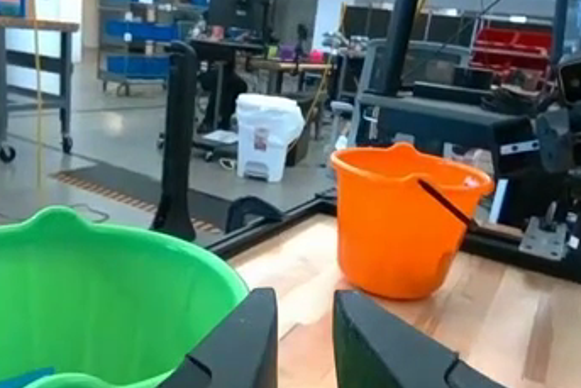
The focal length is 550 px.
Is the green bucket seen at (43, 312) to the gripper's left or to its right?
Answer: Left
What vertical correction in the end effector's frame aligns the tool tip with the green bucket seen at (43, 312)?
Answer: Down: 9.1 centimeters
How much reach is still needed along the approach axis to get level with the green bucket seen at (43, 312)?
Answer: Roughly 15.9 centimeters
